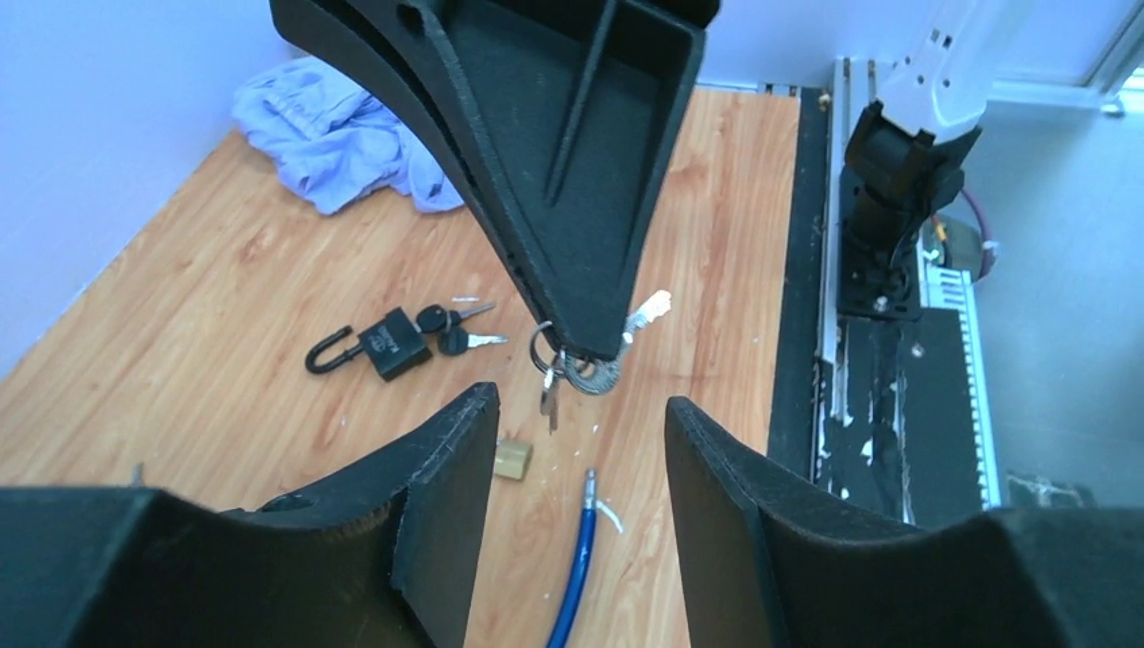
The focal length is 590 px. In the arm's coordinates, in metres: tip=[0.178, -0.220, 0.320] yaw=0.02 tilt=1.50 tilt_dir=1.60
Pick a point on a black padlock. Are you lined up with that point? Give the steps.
Black padlock: at (391, 340)
Spot straight below the gripper: (579, 402)
Error right in the image ~ -0.203 m
Error up in the image ~ 0.216 m
Image right, in the arm's axes = (cos(yaw), sin(yaw)) = (cos(0.02), sin(0.02)) = (1.000, 0.020)
Image up, in the arm's axes = (-sin(yaw), cos(yaw)) = (-0.020, 1.000)
Move = error right * image right + error up * image up = -0.203 * (1.000, 0.020) + 0.216 * (-0.020, 1.000) = (-0.207, 0.212) m
Goal = tip + move = (0.178, -0.220) + (-0.207, 0.212) = (-0.029, -0.008) m
Length of the move = sqrt((-0.207)**2 + 0.212**2) = 0.296 m
Lined up (within 0.02 m)? 0.296 >= 0.02, so no
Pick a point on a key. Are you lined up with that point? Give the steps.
Key: at (439, 320)
Spot straight below the gripper: (579, 402)
Error right in the image ~ -0.165 m
Error up in the image ~ 0.240 m
Image right, in the arm's axes = (cos(yaw), sin(yaw)) = (cos(0.02), sin(0.02)) = (1.000, 0.020)
Image up, in the arm's axes = (-sin(yaw), cos(yaw)) = (-0.020, 1.000)
Move = error right * image right + error up * image up = -0.165 * (1.000, 0.020) + 0.240 * (-0.020, 1.000) = (-0.170, 0.237) m
Goal = tip + move = (0.178, -0.220) + (-0.170, 0.237) = (0.008, 0.017) m
Length of the move = sqrt((-0.170)**2 + 0.237**2) = 0.292 m
Lined up (within 0.02 m)? 0.292 >= 0.02, so no
